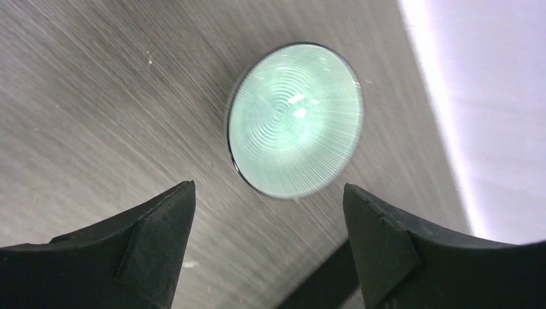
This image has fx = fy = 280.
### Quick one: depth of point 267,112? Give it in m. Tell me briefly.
Point 267,112 lies at roughly 0.220 meters from the camera.

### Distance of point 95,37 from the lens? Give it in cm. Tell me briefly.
The range from the camera to point 95,37 is 17.5 centimeters.

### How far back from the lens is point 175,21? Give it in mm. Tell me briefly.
Point 175,21 lies at roughly 192 millimeters from the camera.

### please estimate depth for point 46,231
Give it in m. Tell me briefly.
Measured from the camera, point 46,231 is 0.193 meters away.

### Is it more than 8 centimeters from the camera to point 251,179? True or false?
true

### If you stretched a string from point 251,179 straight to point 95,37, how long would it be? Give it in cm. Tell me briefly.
The actual distance between point 251,179 and point 95,37 is close to 13.5 centimeters.

